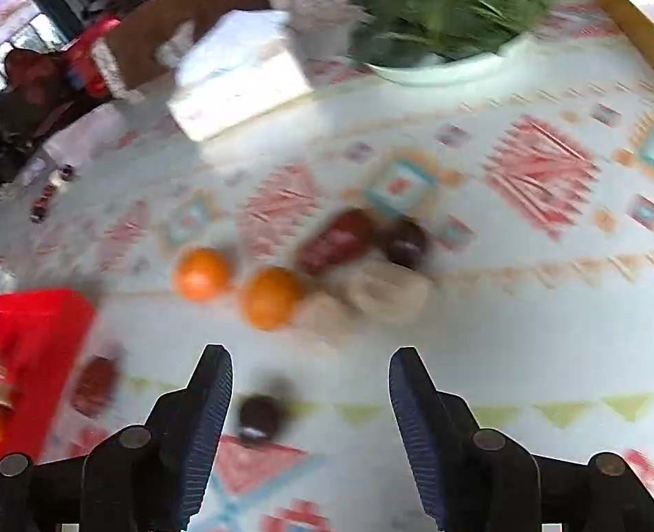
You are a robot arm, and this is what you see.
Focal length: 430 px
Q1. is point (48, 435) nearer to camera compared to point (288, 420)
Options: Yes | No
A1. No

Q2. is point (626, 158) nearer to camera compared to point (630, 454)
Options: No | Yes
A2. No

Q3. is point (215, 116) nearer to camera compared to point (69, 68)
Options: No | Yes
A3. Yes

